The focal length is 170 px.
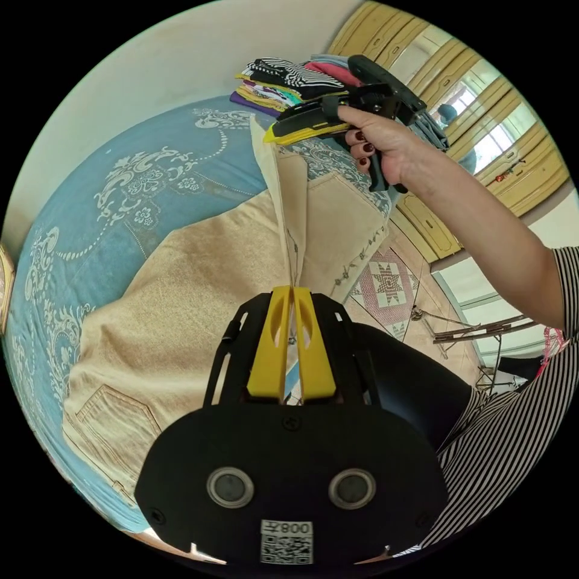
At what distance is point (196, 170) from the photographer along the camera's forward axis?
0.35 metres

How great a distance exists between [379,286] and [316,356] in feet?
4.58

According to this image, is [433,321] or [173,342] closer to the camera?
[173,342]

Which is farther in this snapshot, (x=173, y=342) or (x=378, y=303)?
(x=378, y=303)

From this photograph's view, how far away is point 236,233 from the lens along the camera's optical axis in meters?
0.32

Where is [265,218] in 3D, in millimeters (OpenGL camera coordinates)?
(-58, 168, -352)

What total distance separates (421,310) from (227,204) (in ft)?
5.90

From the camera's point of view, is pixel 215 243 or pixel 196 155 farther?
pixel 196 155

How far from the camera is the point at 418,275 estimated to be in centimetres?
152.6

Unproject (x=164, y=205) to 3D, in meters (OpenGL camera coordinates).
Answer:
(-0.301, 0.207, -0.301)

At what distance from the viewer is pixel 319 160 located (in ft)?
1.63

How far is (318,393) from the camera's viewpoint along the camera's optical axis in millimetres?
62

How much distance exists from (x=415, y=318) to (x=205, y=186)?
5.817ft

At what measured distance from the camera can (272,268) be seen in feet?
1.06

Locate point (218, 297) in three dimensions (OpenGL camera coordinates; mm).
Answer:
(-120, -6, -265)

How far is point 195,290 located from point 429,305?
2114 mm

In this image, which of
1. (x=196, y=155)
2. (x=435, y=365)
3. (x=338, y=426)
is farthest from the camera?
(x=196, y=155)

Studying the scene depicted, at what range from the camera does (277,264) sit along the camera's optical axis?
12.95 inches

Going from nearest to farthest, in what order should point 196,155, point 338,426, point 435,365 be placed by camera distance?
point 338,426, point 435,365, point 196,155

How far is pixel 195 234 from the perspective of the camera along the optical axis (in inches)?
10.66

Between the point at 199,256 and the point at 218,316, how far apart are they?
109mm

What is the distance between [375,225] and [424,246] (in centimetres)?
170.7

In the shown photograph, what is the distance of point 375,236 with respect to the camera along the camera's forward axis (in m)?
0.45
